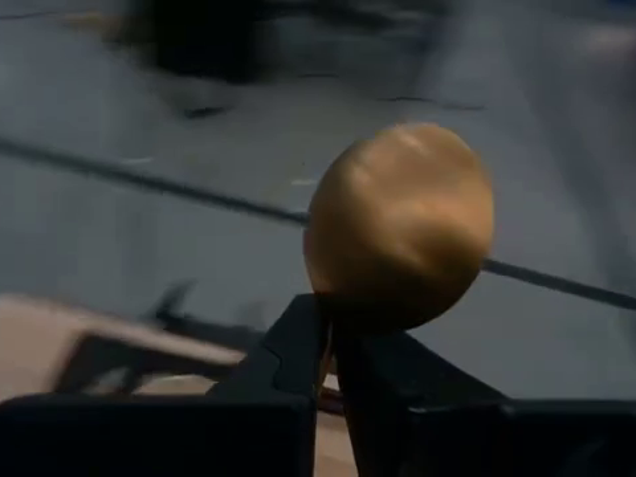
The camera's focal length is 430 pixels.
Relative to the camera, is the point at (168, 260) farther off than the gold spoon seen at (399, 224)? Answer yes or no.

Yes

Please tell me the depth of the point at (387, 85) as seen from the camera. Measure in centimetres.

The point at (387, 85) is at a depth of 258 centimeters.

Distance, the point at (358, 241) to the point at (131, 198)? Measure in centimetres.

Measured in 3D, the distance from the point at (358, 241) to the point at (131, 198) is 172 centimeters.

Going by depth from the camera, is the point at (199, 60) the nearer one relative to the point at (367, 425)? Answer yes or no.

No

